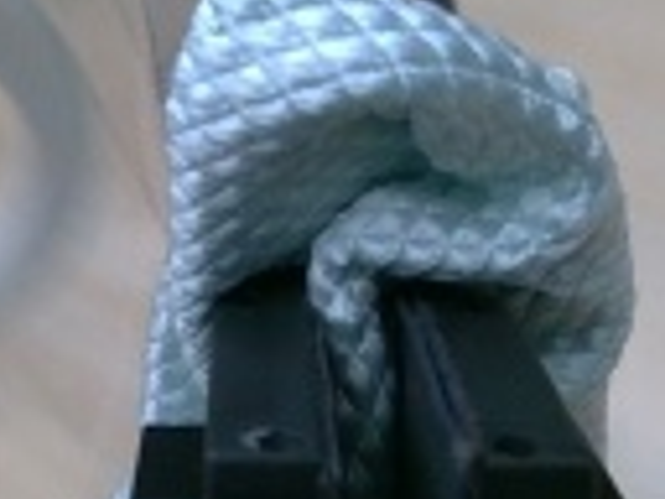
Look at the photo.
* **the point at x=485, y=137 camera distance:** 9.2 centimeters
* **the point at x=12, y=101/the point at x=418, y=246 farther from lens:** The point at x=12, y=101
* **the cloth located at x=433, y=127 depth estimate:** 9.1 centimeters
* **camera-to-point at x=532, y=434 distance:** 7.5 centimeters
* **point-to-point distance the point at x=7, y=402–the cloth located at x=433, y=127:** 15.5 centimeters
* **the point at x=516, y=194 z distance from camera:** 9.4 centimeters
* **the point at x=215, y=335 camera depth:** 9.0 centimeters
